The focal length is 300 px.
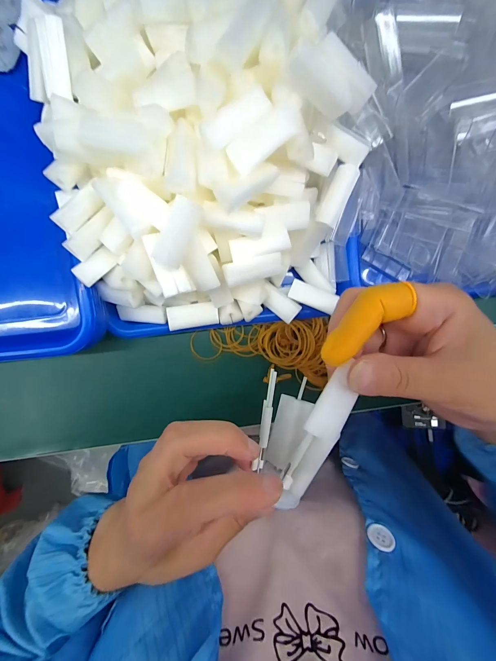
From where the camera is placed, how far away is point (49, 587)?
0.205m

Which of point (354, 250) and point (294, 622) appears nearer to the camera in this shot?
point (294, 622)

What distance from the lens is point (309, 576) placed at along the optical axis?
216 mm

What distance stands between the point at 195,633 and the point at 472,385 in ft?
0.714

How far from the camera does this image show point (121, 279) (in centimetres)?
22.9

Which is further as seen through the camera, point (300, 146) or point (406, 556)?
point (406, 556)

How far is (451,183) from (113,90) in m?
0.274

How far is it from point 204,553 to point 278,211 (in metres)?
0.230

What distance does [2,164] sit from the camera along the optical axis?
1.106ft

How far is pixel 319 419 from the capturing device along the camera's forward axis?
6.12 inches

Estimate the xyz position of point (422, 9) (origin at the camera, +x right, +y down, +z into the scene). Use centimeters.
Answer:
(13.1, -24.1, 22.4)

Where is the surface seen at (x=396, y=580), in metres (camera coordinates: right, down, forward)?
(0.101, 0.170, 0.203)

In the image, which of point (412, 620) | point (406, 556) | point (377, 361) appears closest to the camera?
point (377, 361)

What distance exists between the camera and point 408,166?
0.826ft

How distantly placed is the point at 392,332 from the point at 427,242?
0.137 metres

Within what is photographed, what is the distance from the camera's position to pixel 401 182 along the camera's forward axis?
0.850ft

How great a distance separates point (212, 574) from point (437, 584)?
0.519 feet

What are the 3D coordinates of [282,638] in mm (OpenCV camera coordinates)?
(22, 194, 188)

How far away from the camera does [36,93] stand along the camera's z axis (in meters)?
0.216

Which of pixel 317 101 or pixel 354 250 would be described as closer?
pixel 317 101

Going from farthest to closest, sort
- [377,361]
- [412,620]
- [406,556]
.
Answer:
[406,556] > [412,620] > [377,361]

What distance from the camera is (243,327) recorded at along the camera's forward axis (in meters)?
0.308

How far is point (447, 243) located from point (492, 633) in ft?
0.934
